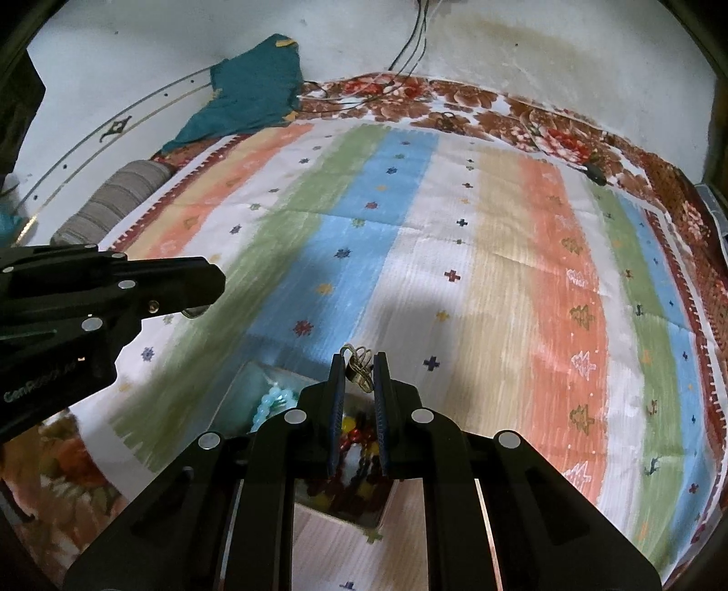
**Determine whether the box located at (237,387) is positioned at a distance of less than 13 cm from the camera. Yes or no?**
No.

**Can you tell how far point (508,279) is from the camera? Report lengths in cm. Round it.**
32 cm.

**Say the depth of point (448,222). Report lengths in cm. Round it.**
39 cm.

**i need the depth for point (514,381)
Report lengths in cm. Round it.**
25 cm.

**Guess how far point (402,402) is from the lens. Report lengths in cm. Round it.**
9 cm.

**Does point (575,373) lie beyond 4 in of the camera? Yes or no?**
Yes.

